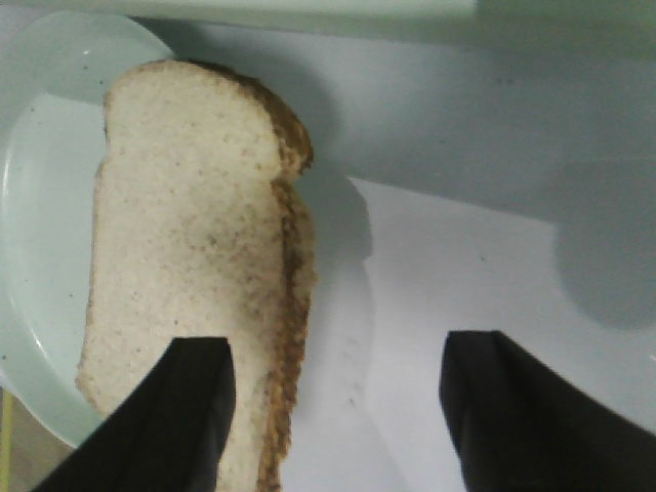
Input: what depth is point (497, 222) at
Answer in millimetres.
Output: 152
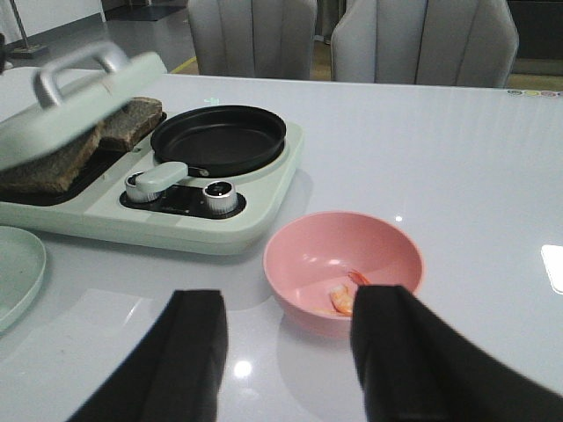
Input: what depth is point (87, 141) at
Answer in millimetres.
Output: 504
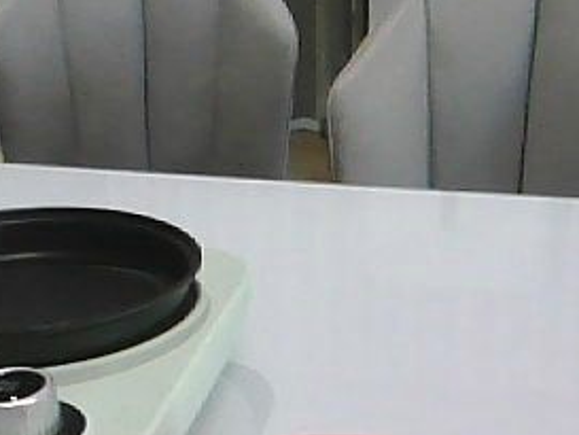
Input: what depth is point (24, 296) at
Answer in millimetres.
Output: 543
